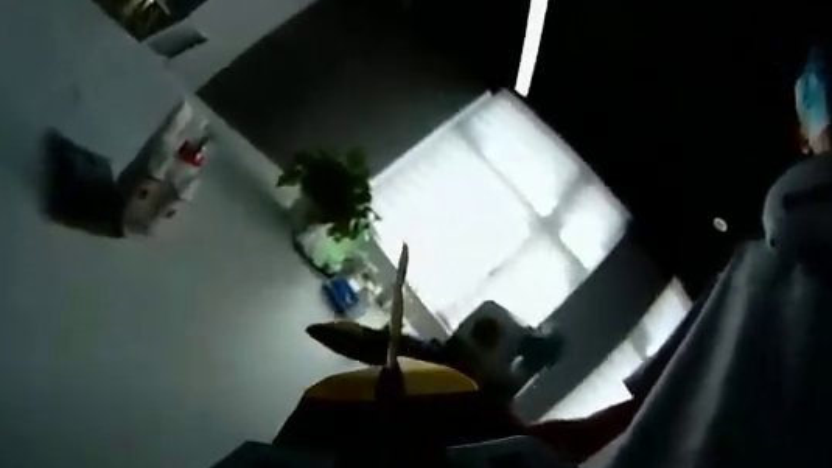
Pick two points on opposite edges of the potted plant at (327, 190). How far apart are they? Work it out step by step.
Real size ≈ 44.6 cm
Endpoints: (314, 150), (349, 257)
Apparent size = √((349 - 314)² + (257 - 150)²) = 113 px
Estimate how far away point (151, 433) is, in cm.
18.1
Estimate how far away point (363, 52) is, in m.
3.143
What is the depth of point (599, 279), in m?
2.246
